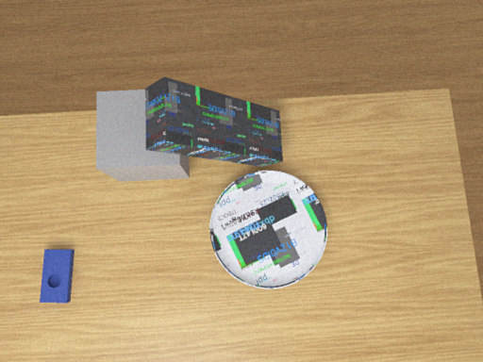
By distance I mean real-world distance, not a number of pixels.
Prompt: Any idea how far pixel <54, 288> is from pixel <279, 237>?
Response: 28.1 centimeters

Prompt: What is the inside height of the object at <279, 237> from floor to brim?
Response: 1.0 centimeters

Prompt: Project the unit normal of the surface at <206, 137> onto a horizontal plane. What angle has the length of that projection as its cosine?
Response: 47°

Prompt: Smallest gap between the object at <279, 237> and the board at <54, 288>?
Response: 17.1 centimeters

